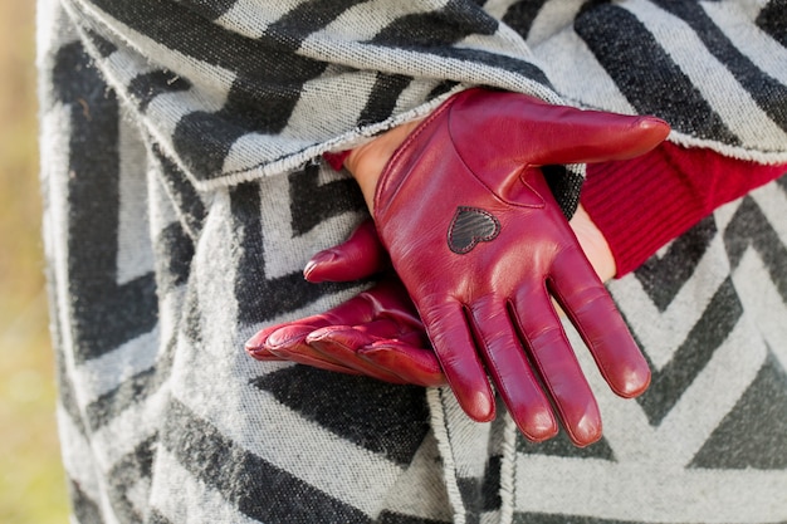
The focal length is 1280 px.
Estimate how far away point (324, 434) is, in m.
0.741
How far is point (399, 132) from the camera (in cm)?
76.0
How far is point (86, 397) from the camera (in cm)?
85.7
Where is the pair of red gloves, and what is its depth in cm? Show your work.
Position in the image: (480, 267)
Edge pixels: (416, 383), (571, 108)
Apparent size = √((571 - 416)² + (383 - 108)²) = 316 px
Physical size ≈ 17.2 cm
Distance = focal length · physical size / apparent size = 1280 · 17.2 / 316 = 69.7 cm
